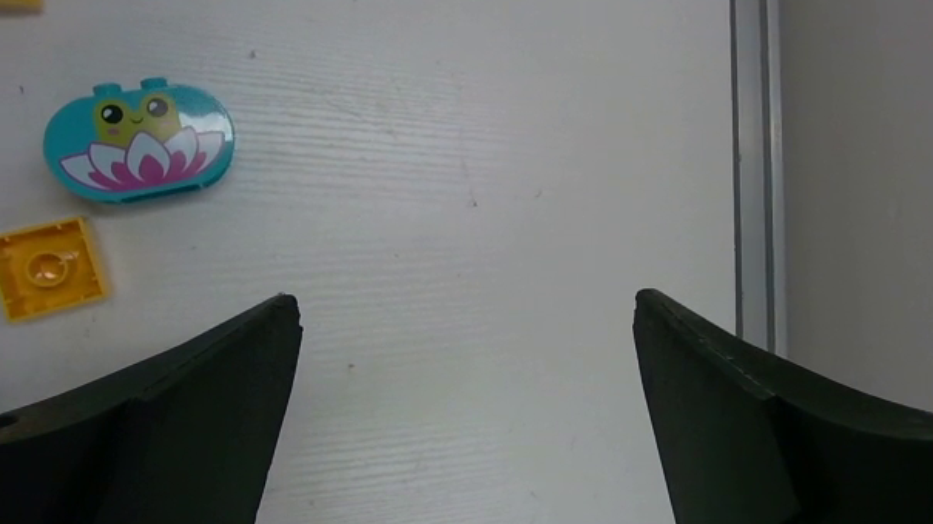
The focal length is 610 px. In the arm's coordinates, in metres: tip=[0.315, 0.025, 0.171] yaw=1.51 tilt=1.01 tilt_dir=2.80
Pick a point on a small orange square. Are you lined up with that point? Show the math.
Small orange square: at (47, 265)
Going straight down, the gripper lands at: (351, 292)
Gap right in the image ≈ -0.116 m
Gap up in the image ≈ 0.012 m
Image right, in the arm's axes = (cos(yaw), sin(yaw)) = (cos(1.51), sin(1.51)) = (0.061, 0.998)
Image up, in the arm's axes = (-sin(yaw), cos(yaw)) = (-0.998, 0.061)
Move = gap right × image right + gap up × image up = -0.116 × (0.061, 0.998) + 0.012 × (-0.998, 0.061) = (-0.019, -0.115) m
Goal = tip + move = (0.315, 0.025) + (-0.019, -0.115) = (0.296, -0.090) m
Length of the move = √((-0.019)² + (-0.115)²) = 0.117 m
Lined up (within 0.02 m)? 0.117 ≥ 0.02, so no
